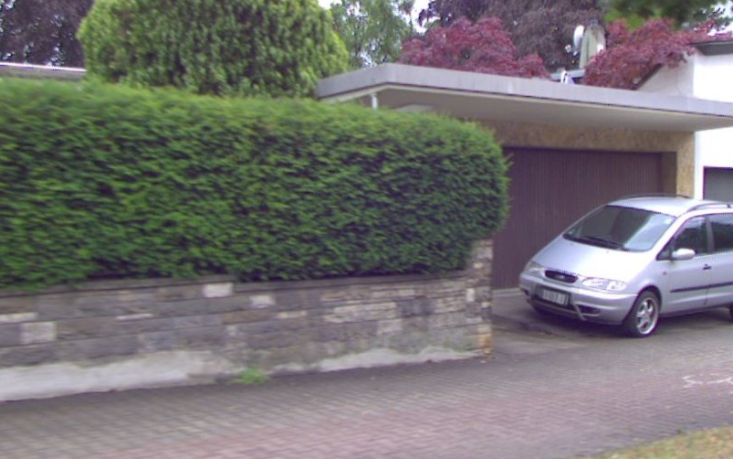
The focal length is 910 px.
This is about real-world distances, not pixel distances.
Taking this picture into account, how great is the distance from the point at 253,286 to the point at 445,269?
233 cm

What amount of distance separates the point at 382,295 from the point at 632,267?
4.33 meters

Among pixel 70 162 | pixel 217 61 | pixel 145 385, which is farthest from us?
pixel 217 61

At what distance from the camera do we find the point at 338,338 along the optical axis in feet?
28.5

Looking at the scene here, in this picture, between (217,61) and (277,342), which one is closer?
(277,342)

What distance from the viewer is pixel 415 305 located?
9246 mm

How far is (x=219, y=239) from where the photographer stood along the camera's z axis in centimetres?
780

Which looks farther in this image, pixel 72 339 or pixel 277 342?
pixel 277 342

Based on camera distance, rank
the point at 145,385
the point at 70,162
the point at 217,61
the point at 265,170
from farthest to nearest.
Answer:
the point at 217,61 → the point at 265,170 → the point at 145,385 → the point at 70,162

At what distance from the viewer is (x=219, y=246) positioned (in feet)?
25.5

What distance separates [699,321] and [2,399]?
1010 centimetres

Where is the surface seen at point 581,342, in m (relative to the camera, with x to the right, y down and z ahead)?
(2.59, 1.32, 10.98)

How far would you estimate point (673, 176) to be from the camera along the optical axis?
55.5ft

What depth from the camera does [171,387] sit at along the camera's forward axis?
7262mm

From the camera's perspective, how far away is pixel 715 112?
48.9 feet

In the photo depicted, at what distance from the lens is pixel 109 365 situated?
719cm

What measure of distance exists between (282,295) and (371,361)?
127 centimetres

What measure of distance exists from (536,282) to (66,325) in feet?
23.2

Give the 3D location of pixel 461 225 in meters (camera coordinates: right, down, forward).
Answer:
(0.99, -0.04, 9.48)

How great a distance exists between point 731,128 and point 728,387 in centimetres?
1084

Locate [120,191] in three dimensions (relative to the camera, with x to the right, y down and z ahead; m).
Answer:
(-1.94, -0.29, 7.11)

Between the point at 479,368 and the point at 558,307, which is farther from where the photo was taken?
the point at 558,307

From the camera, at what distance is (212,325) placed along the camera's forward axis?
7822mm
